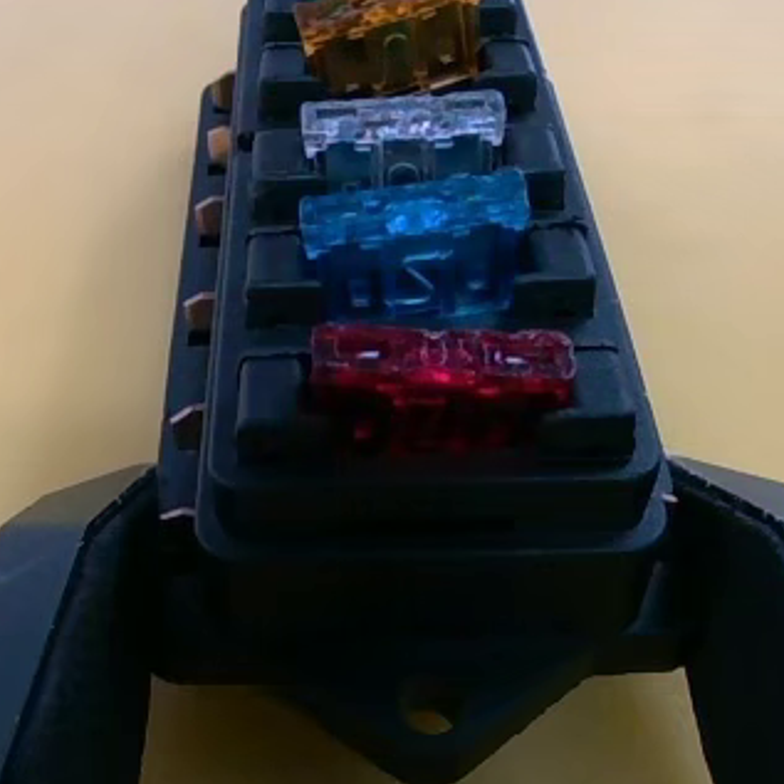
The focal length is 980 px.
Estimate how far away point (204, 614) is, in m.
0.084
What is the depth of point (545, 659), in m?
0.082
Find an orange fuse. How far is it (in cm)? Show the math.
Location: (396, 35)
Opposite edges: (309, 61), (476, 13)
Size in the image = sqrt((476 - 309)^2 + (61 - 13)^2) = 174 px
Physical size ≈ 2.2 cm
Distance = focal length * physical size / size in the image = 980 * 2.2 / 174 = 12.4 cm
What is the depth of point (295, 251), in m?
0.098
